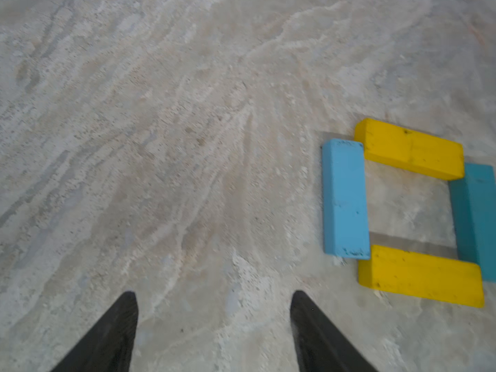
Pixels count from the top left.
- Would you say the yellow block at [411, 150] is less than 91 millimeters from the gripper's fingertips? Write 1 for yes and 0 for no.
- 0
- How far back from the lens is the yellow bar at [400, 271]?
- Approximately 172 millimeters
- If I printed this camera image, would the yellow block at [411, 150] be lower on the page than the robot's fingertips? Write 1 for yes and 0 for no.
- 0
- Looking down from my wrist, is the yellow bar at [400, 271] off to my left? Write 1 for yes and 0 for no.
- 0
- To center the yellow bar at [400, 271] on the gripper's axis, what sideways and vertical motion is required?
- Right: 137 millimeters, down: 54 millimeters
